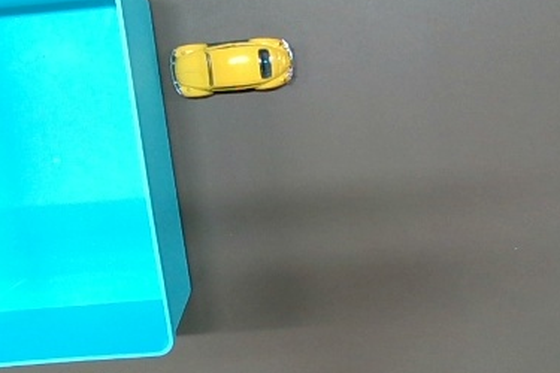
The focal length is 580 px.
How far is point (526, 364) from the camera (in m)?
0.607
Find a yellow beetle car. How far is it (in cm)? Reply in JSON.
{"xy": [260, 63], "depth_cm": 50.8}
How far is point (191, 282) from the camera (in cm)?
58.5
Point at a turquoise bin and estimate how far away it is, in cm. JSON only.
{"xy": [18, 205], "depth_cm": 56.5}
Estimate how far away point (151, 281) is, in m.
0.583
